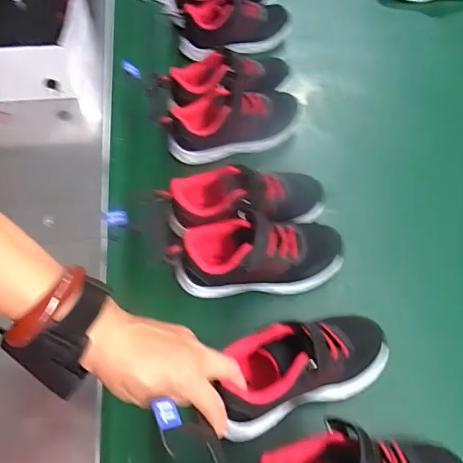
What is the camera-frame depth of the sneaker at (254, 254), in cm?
47.3
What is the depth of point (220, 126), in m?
0.56
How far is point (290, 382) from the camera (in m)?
0.36
